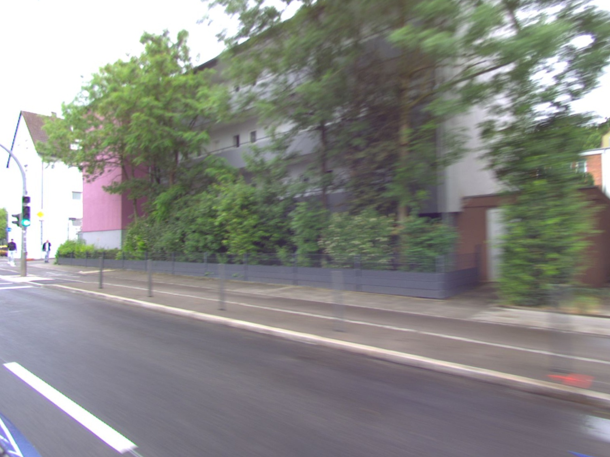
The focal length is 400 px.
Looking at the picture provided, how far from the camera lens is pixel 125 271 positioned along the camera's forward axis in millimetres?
21151

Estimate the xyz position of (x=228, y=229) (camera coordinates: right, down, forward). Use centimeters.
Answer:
(-286, 3, 1531)

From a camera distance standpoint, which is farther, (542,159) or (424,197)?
(424,197)

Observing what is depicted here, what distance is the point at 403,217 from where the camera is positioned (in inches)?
390

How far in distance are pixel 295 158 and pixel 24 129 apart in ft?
132

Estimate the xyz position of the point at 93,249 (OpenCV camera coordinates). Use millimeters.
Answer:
(-12767, 1214, 25155)

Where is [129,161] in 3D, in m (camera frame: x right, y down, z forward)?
(-8.50, -3.16, 20.09)

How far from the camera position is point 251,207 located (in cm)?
1504

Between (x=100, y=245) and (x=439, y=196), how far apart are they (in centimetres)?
2185

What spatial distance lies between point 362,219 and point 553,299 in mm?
5203

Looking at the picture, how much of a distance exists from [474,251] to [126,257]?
17.5 metres

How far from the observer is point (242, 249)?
50.2 feet

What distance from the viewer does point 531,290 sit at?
27.3ft

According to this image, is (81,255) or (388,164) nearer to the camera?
(388,164)

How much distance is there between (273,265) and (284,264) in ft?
1.99

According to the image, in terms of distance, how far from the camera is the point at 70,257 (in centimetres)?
2779

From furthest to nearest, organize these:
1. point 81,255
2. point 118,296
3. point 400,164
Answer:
point 81,255, point 400,164, point 118,296

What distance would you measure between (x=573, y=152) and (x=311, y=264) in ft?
26.7

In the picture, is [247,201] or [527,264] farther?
[247,201]

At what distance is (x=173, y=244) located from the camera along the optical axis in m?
18.1

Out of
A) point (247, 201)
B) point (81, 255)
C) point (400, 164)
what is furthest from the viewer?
point (81, 255)

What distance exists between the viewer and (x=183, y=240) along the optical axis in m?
20.0

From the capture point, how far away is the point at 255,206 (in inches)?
585
